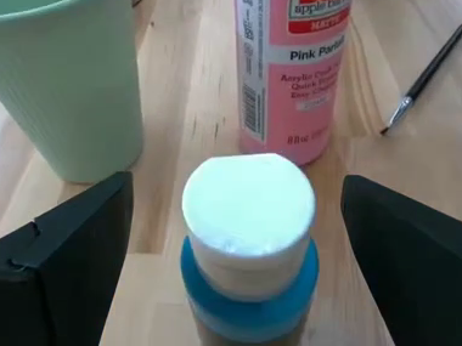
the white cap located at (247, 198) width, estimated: 23 millimetres.
